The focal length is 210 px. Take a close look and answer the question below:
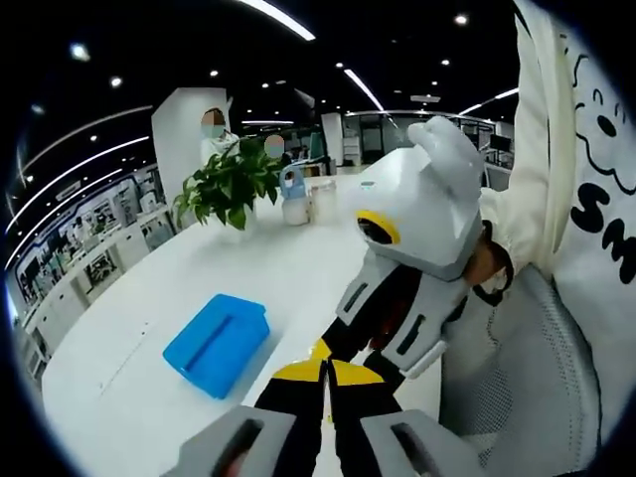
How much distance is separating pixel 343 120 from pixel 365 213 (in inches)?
233.30

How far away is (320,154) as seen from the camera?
1.884m

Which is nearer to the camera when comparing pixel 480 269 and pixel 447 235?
pixel 447 235

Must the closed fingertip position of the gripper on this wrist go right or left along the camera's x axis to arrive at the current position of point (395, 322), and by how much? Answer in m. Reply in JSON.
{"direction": "right", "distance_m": 0.047}

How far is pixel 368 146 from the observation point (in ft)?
16.566

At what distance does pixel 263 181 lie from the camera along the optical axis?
593 millimetres

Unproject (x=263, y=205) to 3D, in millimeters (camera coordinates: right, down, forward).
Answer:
(-339, -262, 1028)

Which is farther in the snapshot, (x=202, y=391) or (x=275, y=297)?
(x=275, y=297)

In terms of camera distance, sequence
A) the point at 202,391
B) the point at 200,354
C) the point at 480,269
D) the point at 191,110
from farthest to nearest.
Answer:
the point at 191,110, the point at 200,354, the point at 202,391, the point at 480,269

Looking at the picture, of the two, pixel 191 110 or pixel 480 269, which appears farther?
pixel 191 110

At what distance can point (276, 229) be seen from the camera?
2.371ft

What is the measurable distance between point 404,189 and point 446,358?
0.943ft

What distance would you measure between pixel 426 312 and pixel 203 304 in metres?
0.463

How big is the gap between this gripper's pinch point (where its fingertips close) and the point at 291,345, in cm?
21.8

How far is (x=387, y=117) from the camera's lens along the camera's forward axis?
14.683 feet

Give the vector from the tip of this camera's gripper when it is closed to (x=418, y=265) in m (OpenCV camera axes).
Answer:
(0.049, -0.053, 0.001)

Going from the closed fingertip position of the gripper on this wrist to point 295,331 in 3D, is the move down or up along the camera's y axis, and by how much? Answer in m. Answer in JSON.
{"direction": "down", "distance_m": 0.068}

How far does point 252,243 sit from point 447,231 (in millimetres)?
632

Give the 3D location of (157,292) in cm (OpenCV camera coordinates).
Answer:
(-51.4, 11.0, 46.4)

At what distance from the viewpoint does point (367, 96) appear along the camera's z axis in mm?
3946

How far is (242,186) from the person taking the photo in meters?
0.556

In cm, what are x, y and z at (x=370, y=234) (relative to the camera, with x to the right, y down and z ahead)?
(2.3, -1.2, 11.5)

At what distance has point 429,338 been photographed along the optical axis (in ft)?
0.342

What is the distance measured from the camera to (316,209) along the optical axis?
0.689 m

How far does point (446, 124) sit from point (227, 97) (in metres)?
4.027

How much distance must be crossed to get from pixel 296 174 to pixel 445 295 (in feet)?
2.214

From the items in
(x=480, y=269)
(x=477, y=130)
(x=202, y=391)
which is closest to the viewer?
(x=480, y=269)
